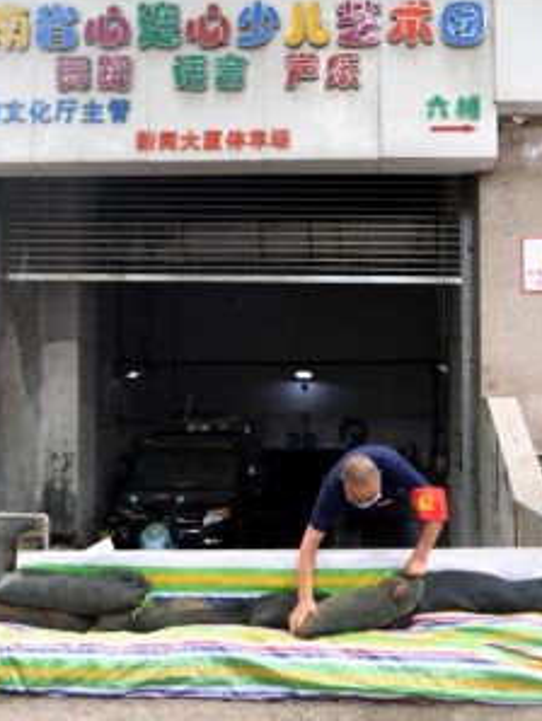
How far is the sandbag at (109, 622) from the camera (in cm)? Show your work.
Edges: (90, 627), (132, 620)
Real size ≈ 23.9 cm
Size in pixels = √((132 - 90)² + (627 - 620)²) = 43 px
Focal length ≈ 910 px
Depth = focal length × real size / size in pixels = 910 × 23.9 / 43 = 505.8 cm
